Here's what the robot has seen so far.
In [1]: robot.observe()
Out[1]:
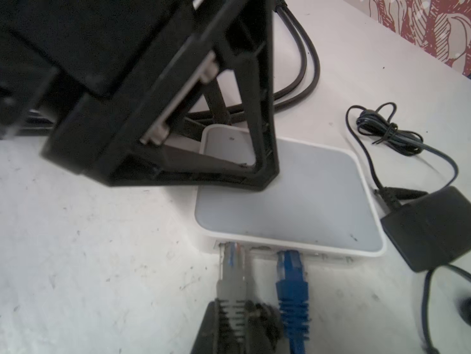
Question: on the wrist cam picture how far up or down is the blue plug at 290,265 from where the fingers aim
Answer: 0.013 metres up

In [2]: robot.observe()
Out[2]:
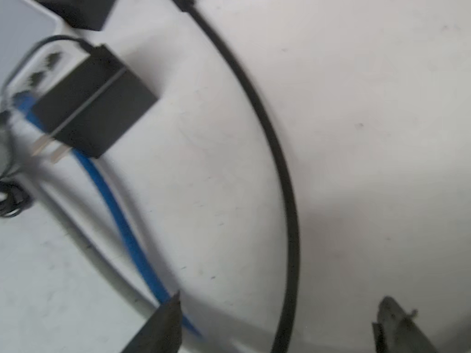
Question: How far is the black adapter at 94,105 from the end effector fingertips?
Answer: 0.128 metres

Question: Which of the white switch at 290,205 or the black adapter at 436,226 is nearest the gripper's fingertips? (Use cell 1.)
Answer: the white switch

